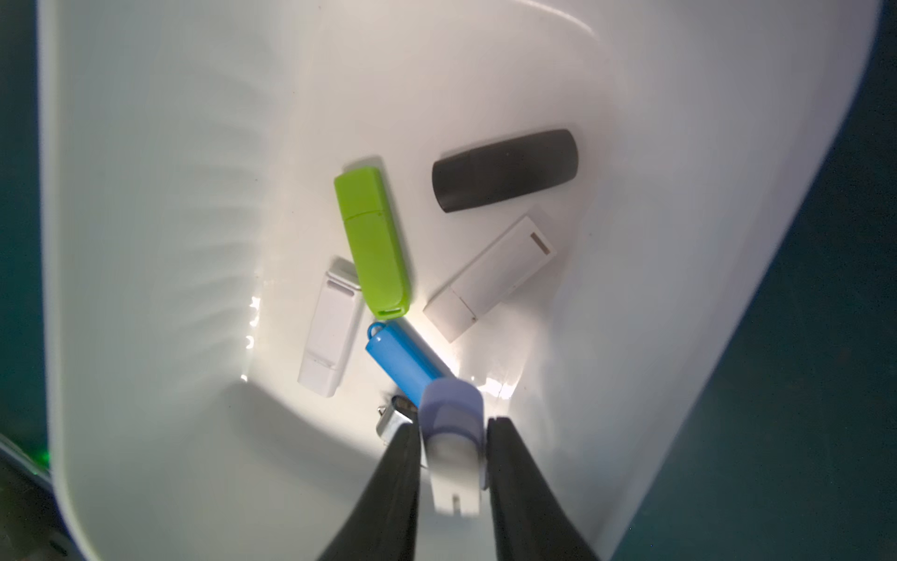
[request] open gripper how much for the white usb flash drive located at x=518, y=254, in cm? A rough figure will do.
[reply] It's about 2 centimeters across.
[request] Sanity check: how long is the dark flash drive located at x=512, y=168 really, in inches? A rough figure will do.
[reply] 2 inches.
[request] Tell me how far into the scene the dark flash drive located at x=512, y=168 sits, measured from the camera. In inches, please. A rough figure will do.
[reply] It's about 4 inches away.
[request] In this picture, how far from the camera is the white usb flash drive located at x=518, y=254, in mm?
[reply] It's roughly 125 millimeters from the lens.
